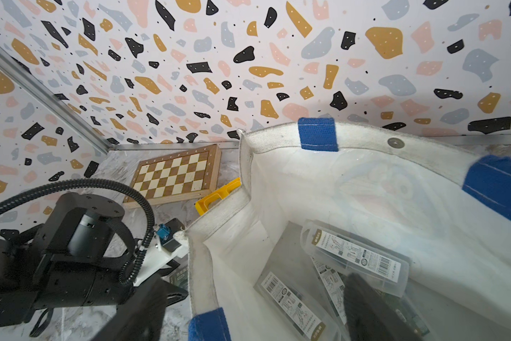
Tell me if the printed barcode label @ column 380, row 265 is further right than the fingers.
yes
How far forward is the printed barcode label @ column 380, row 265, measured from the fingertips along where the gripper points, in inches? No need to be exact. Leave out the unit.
6
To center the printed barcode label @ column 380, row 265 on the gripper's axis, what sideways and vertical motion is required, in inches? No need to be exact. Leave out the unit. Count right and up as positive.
[6, -7]
